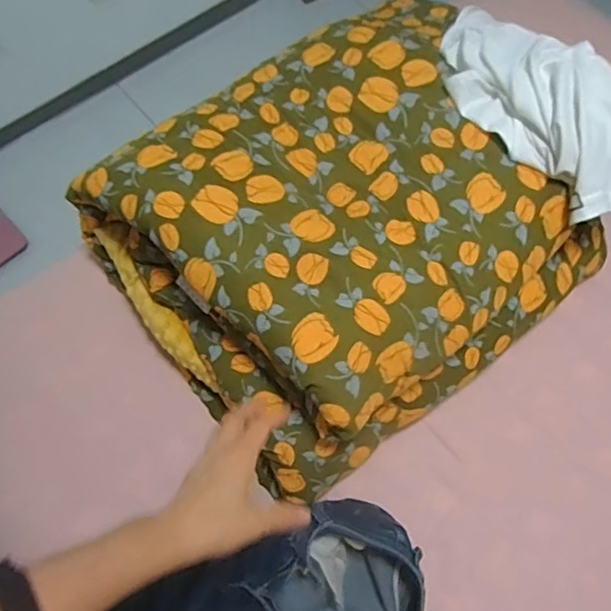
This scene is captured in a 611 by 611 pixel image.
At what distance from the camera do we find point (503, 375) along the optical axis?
865mm

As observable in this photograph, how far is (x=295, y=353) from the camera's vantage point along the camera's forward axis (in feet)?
2.011

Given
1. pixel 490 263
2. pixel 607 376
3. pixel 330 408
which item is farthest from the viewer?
pixel 607 376

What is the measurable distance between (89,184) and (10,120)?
115.0cm

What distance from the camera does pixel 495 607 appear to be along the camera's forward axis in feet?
2.498

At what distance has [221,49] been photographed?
1.793 m

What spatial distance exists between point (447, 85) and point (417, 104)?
44 millimetres

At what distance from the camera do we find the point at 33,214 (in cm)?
171.9

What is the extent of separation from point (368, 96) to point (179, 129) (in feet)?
0.836

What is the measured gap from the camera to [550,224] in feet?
2.349

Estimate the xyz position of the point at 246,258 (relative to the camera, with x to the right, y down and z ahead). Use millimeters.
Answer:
(-67, -53, 644)

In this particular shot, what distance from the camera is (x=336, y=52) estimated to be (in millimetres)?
805

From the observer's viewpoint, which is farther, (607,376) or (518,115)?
(607,376)

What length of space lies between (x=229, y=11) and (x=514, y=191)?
1409 mm

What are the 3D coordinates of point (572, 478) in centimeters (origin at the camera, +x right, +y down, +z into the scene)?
(38.6, 25.0, 82.8)

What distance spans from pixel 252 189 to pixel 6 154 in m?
1.246

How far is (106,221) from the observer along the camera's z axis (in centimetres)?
83.2

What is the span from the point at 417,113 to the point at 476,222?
17.2 cm

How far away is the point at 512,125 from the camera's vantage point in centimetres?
70.8

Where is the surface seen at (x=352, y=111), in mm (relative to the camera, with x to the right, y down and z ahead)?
(62, -259, 765)

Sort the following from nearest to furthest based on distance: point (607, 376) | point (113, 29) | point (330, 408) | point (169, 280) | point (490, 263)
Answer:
point (330, 408), point (490, 263), point (169, 280), point (607, 376), point (113, 29)

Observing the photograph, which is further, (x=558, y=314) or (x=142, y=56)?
(x=142, y=56)
